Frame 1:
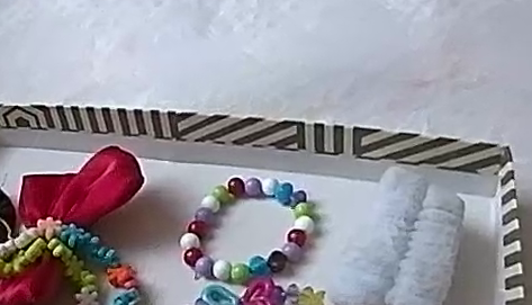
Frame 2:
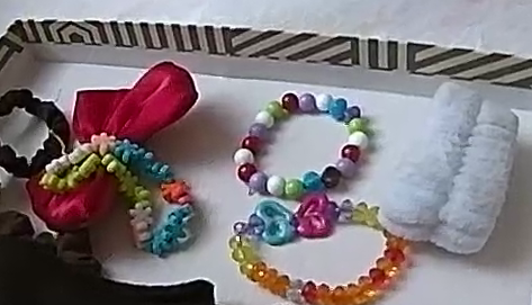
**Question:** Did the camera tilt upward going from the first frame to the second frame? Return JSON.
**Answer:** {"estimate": "no"}

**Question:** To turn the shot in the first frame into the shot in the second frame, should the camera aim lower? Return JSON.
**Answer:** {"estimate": "yes"}

